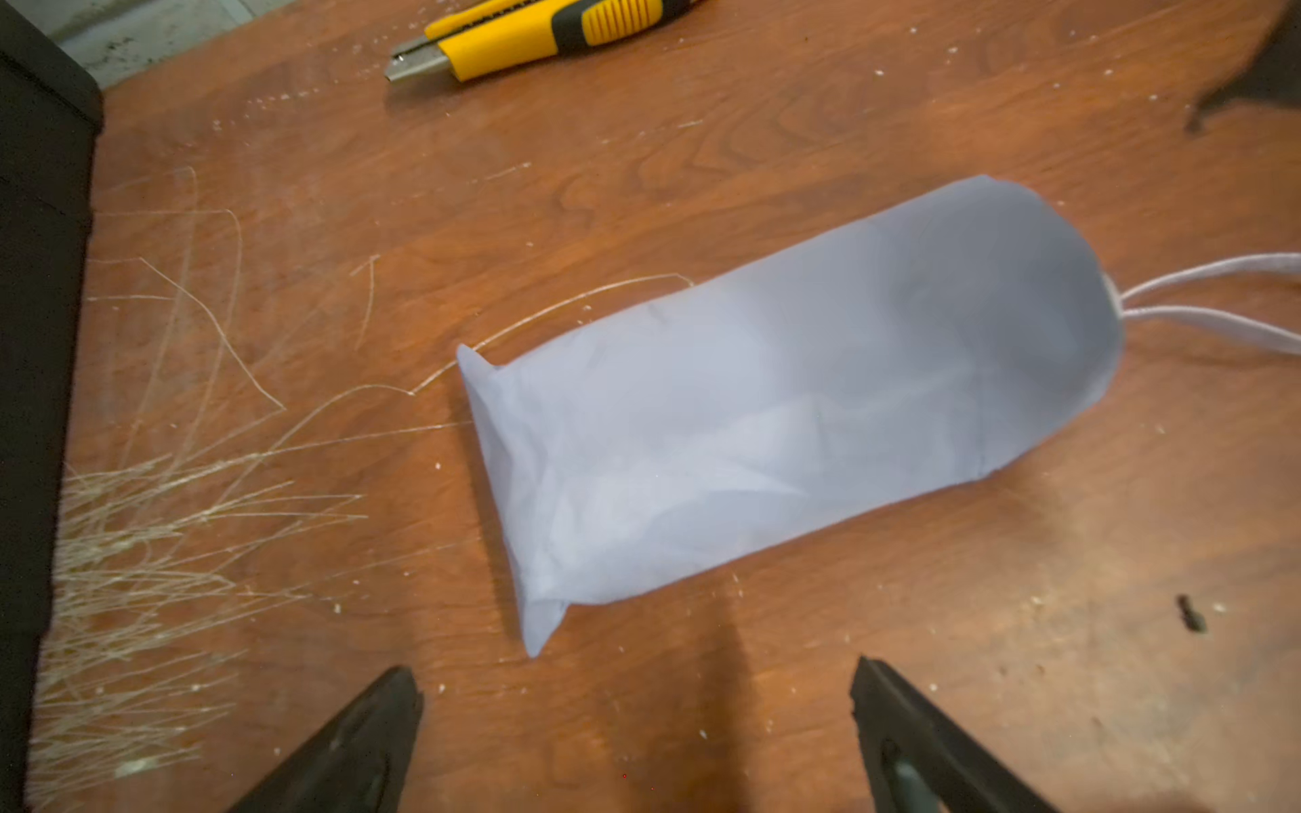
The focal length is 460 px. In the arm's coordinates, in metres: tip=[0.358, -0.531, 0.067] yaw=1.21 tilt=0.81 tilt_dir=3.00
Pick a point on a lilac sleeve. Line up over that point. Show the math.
Lilac sleeve: at (810, 415)
Where the gripper would land: (675, 647)
Offset right in the image ≈ 0.043 m
Offset up in the image ≈ 0.058 m
Image right, in the arm's axes = (cos(yaw), sin(yaw)) = (cos(1.21), sin(1.21)) = (0.353, 0.936)
Image up, in the arm's axes = (-sin(yaw), cos(yaw)) = (-0.936, 0.353)
Move = offset right * image right + offset up * image up = 0.043 * (0.353, 0.936) + 0.058 * (-0.936, 0.353) = (-0.039, 0.061) m
Goal = tip + move = (0.358, -0.531) + (-0.039, 0.061) = (0.319, -0.470) m
Length of the move = sqrt((-0.039)^2 + 0.061^2) = 0.072 m
Lined up already (within 0.02 m)? 0.072 >= 0.02, so no
